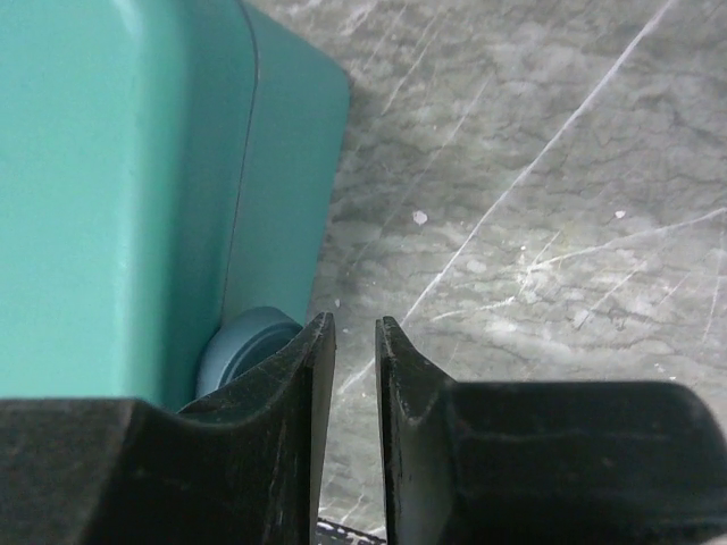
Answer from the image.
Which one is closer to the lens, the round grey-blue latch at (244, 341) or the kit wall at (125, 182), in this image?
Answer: The kit wall is closer.
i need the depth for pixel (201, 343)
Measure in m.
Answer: Around 0.119 meters.
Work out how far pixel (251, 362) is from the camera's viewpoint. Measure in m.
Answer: About 0.120 meters.
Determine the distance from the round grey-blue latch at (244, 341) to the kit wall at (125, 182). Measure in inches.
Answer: ~1.9 inches
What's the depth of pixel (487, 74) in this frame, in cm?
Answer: The camera is 20.9 centimeters from pixel (487, 74).
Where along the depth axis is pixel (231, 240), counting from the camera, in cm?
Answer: Looks like 12.0 centimeters.
